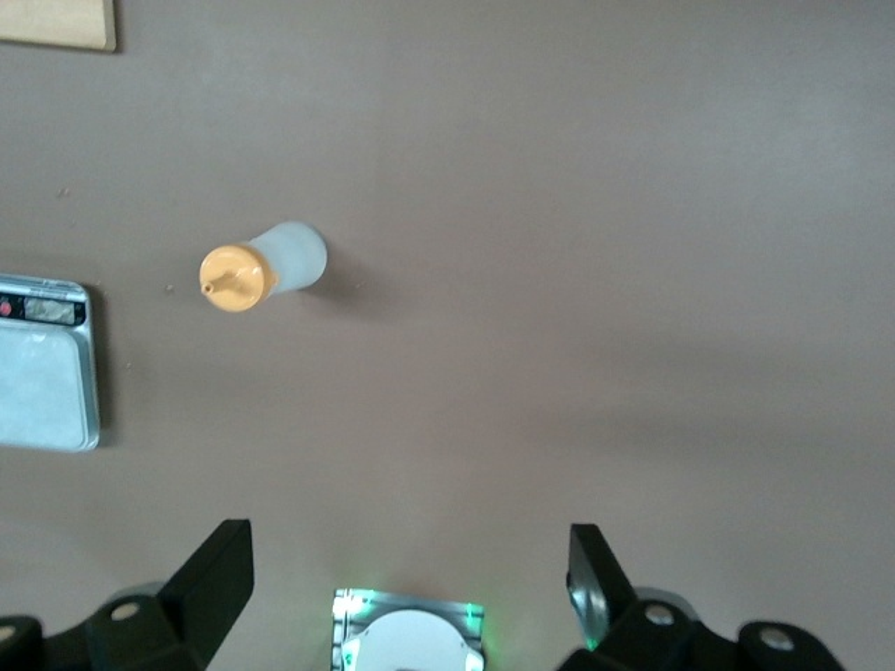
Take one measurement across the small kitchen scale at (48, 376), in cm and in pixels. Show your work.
Real size ≈ 19.8 cm
Edges: (49, 280), (49, 449)
Apparent size = 449 − 280 = 169 px
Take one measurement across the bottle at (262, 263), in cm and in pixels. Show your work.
Real size ≈ 4.9 cm
Edges: (253, 240), (273, 293)
Apparent size = √((273 − 253)² + (293 − 240)²) = 57 px
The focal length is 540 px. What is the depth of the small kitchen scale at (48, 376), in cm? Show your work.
Depth = focal length × real size / apparent size = 540 × 19.8 / 169 = 63.3 cm
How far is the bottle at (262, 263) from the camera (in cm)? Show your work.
Depth = focal length × real size / apparent size = 540 × 4.9 / 57 = 46.4 cm
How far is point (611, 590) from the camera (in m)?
0.12
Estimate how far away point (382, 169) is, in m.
0.56
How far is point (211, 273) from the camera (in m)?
0.43
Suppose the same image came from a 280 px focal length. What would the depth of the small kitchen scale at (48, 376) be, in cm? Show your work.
Depth = focal length × real size / apparent size = 280 × 19.8 / 169 = 32.8 cm
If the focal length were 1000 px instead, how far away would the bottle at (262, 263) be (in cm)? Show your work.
Depth = focal length × real size / apparent size = 1000 × 4.9 / 57 = 86.0 cm
